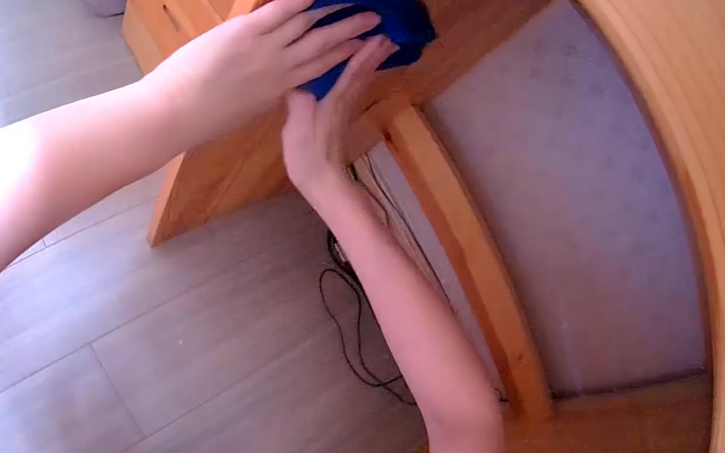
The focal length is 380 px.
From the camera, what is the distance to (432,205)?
2.076 feet

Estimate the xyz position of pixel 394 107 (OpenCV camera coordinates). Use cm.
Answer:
(5.5, -18.2, 57.0)

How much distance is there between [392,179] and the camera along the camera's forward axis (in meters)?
0.79

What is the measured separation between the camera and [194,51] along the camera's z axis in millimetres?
172

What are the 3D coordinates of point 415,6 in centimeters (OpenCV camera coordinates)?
(5.3, -18.0, 27.5)

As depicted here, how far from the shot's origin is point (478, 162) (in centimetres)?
58.0

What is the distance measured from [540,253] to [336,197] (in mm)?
419

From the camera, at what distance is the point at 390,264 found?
300 mm

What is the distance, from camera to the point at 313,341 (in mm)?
641

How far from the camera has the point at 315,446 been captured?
0.57 m

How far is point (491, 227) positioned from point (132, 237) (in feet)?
1.88

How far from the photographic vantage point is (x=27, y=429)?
1.018 feet

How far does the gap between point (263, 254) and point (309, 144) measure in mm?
394

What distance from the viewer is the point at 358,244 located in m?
0.31

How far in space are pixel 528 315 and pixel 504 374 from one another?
118mm

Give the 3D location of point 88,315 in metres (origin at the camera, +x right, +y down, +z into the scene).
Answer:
(-0.389, 0.123, 0.434)

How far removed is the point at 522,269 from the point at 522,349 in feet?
0.45
